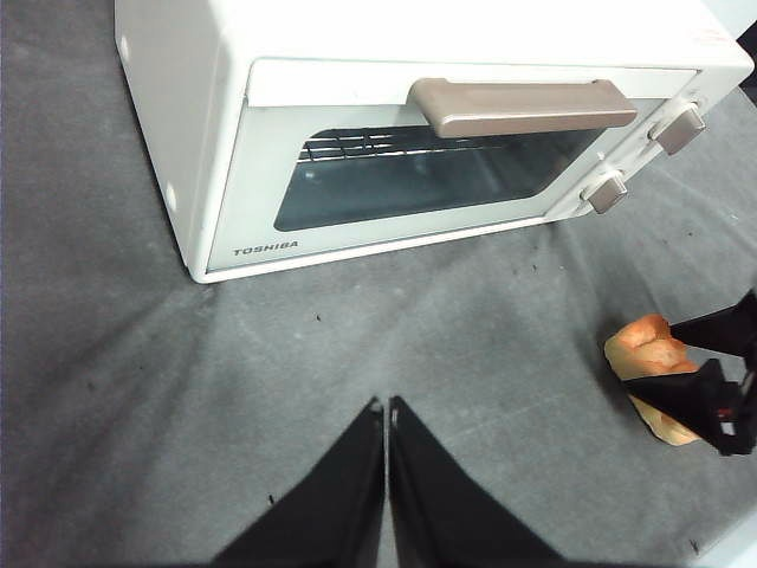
### Taking the golden-orange bread as the fixed target, in which direction, right or left, must the handle travel within the frame? Return JSON.
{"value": "right"}

### Image-space vertical direction of the handle relative to the golden-orange bread: up or down? Return JSON.
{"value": "up"}

### hey, quick one: if someone slid the handle over to the golden-orange bread, would it be getting closer to the camera or farther from it? Return JSON.
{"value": "farther"}

